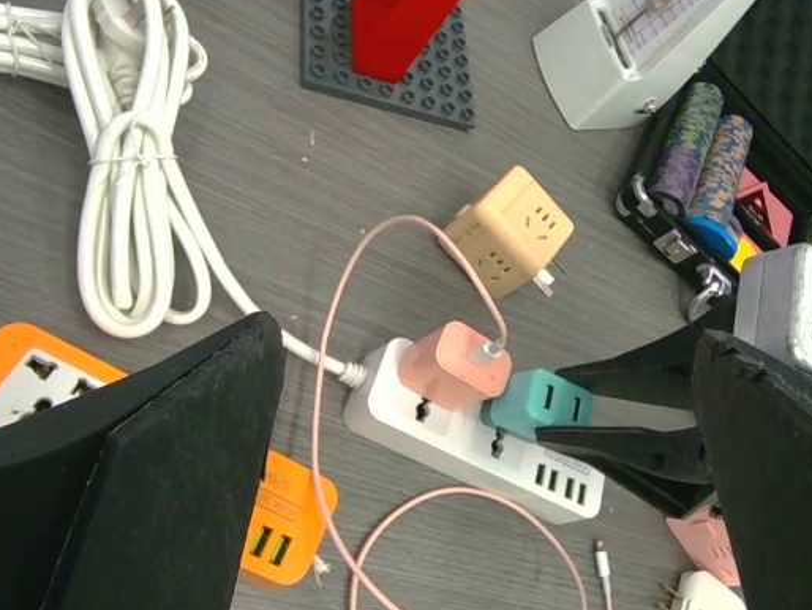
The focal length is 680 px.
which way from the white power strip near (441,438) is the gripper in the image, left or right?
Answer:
Right.
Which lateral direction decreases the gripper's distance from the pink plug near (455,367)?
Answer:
Left.
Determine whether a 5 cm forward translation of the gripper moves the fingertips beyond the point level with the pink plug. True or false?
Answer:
False.
